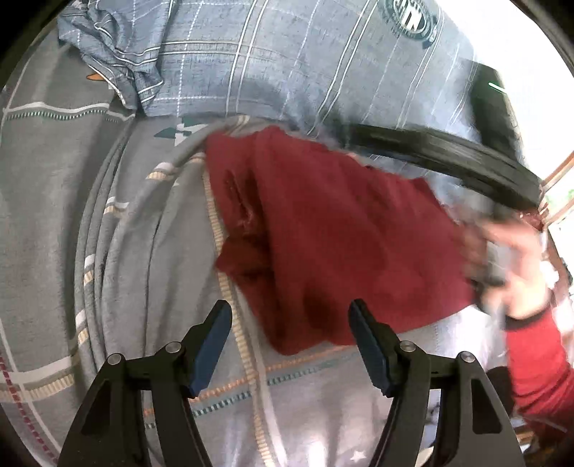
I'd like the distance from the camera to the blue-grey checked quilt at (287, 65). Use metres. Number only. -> 0.234
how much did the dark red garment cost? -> i can't tell its price from the photo.
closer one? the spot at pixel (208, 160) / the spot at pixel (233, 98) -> spot at pixel (208, 160)
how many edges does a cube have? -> twelve edges
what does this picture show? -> a crumpled dark red piece of clothing lies on a grey patterned bed cover, with black gripper fingers in front of it and someone's hand holding a black device on the right.
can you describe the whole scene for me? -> a dark red garment is bunched up on a grey striped and checked cover, with some blue denim-like fabric behind it. two black gripper fingers poke up from the bottom edge. on the right, an arm in a red sleeve reaches in holding a blurry black gripper-like device.
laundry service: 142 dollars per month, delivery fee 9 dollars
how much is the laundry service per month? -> it's 142 dollars per month.
